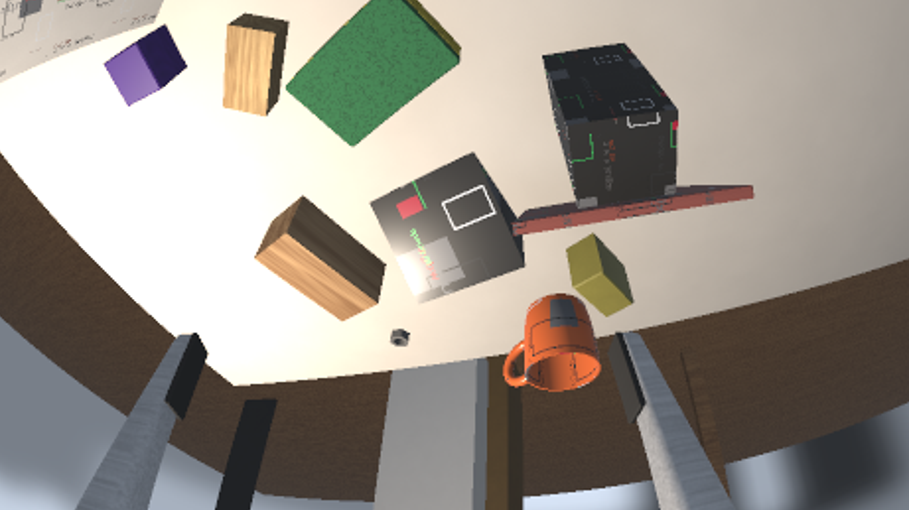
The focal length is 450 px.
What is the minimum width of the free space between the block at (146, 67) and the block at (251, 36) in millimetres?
43
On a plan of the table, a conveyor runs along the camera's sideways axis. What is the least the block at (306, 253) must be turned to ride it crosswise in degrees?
40
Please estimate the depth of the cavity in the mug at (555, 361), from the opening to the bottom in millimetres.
66
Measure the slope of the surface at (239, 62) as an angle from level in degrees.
0
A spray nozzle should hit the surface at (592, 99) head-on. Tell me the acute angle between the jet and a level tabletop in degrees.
0
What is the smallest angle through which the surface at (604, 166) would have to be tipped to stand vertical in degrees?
90
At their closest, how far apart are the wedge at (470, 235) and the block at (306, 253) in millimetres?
32
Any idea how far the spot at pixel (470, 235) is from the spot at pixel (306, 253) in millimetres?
127
